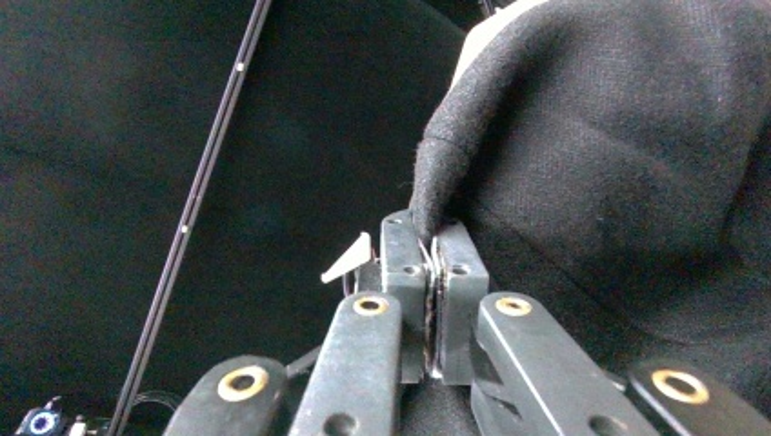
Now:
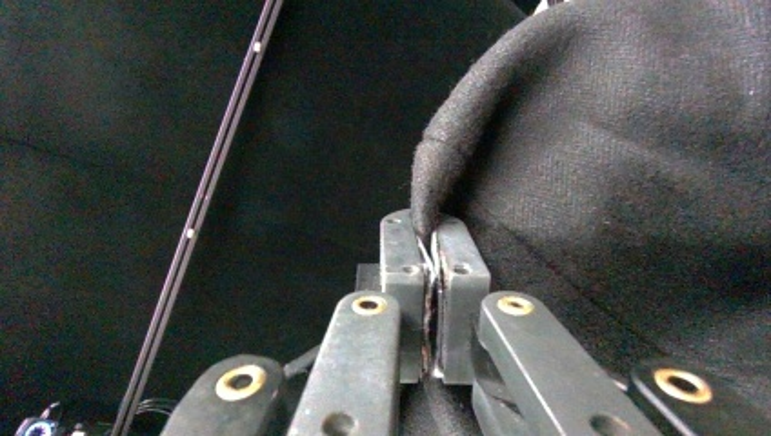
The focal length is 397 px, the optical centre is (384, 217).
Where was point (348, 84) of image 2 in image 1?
[319, 98]
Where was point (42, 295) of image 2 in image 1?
[48, 292]
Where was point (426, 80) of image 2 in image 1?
[386, 93]
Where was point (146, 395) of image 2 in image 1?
[142, 388]
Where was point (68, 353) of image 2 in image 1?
[70, 347]
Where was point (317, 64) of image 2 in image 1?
[291, 81]
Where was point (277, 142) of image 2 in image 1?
[259, 149]
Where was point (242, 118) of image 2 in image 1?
[228, 129]
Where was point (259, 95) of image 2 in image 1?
[242, 108]
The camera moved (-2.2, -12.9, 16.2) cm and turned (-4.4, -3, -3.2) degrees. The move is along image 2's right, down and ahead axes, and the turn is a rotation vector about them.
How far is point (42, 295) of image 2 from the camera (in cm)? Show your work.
Same point in image 1: (48, 292)
Lens distortion: small
Corrected for the turn = (48, 292) rotated by (4.4, 3, 3.2) degrees = (82, 241)
Disparity in y = 241 - 295 = -54 px
Pixels from centre = 241 - 217 = 24 px
Depth = (focal length * move down - pixels from centre * move ahead) / disparity = (397 * (-12.9) - 24 * 16.2) / (-54) = (-5121.3 - 388.8) / (-54) = -5510.1 / (-54) = 102.0 cm
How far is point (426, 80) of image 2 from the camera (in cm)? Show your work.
Same point in image 1: (386, 93)
Lens distortion: small
Corrected for the turn = (386, 93) rotated by (4.4, 3, 3.2) degrees = (415, 59)
Disparity in y = 59 - 80 = -21 px
Pixels from centre = 59 - 217 = -158 px
Depth = (focal length * move down - pixels from centre * move ahead) / disparity = (397 * (-12.9) - (-158) * 16.2) / (-21) = (-5121.3 - (-2559.6)) / (-21) = -2561.7 / (-21) = 122.0 cm
